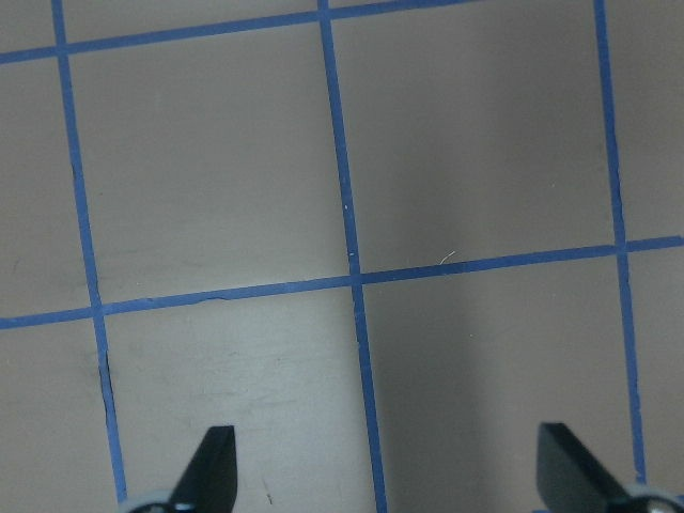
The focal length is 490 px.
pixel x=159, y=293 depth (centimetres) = 45.7
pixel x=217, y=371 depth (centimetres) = 45.9
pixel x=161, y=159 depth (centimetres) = 45.2
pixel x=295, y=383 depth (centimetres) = 45.8
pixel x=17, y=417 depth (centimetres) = 46.4
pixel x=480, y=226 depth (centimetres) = 44.9
